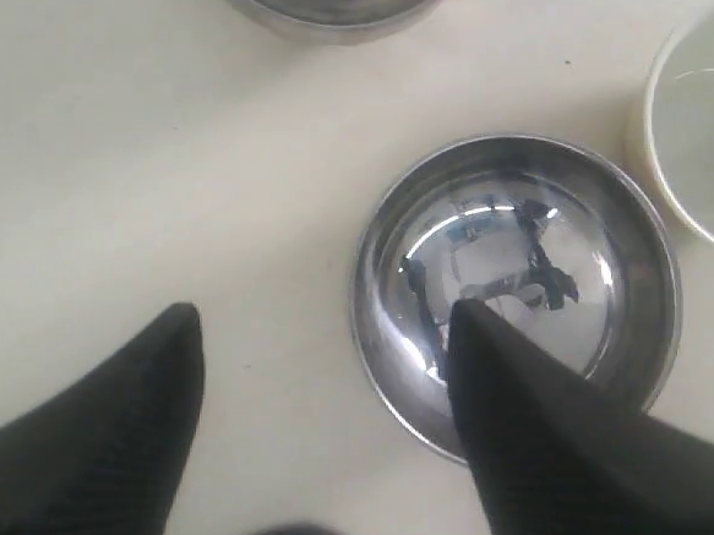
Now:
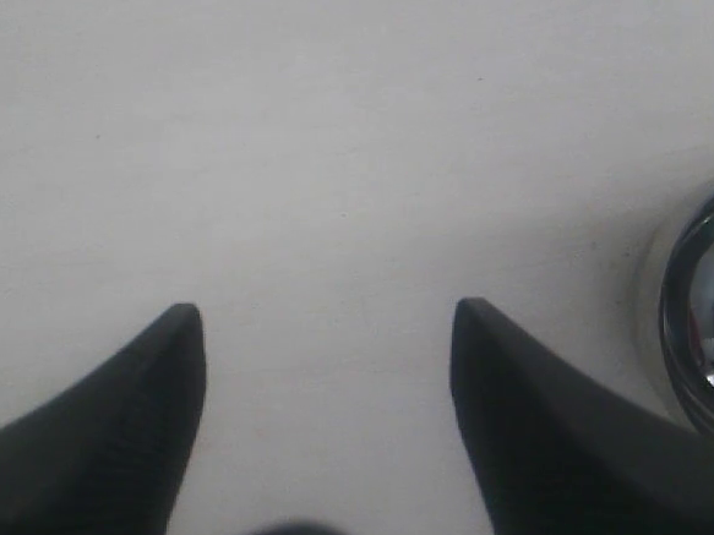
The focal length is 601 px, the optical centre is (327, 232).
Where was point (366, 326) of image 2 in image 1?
hidden
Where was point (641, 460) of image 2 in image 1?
on the gripper
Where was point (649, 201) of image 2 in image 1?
[372, 205]
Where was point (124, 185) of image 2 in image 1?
out of view
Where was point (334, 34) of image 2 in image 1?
[20, 110]
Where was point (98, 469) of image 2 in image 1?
on the gripper
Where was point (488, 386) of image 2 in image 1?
on the gripper
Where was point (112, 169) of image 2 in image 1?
out of view
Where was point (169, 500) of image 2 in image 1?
on the gripper
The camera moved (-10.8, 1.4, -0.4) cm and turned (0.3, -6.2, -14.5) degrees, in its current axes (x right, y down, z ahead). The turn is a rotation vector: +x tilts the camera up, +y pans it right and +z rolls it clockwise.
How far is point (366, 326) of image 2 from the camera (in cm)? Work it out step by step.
Match in image 1: hidden, so can't triangulate
Estimated depth ≈ 31.3 cm
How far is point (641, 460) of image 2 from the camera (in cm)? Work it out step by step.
Match in image 1: it moves with the camera, so can't triangulate
Estimated depth ≈ 7.2 cm
